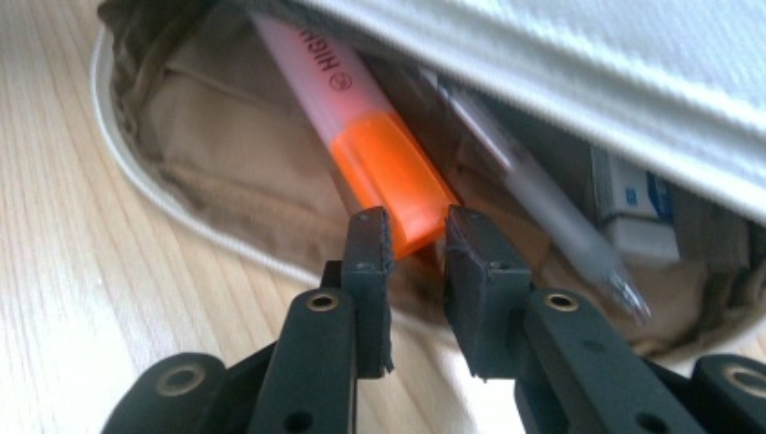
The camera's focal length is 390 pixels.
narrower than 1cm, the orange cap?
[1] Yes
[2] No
[2] No
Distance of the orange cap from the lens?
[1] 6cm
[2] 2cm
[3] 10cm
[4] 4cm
[3] 10cm
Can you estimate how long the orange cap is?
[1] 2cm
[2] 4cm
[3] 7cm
[2] 4cm
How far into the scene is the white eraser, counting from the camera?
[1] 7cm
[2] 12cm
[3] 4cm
[2] 12cm
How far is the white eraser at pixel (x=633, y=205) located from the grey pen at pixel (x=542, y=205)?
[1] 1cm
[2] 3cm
[2] 3cm
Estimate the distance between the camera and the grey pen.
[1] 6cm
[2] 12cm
[2] 12cm
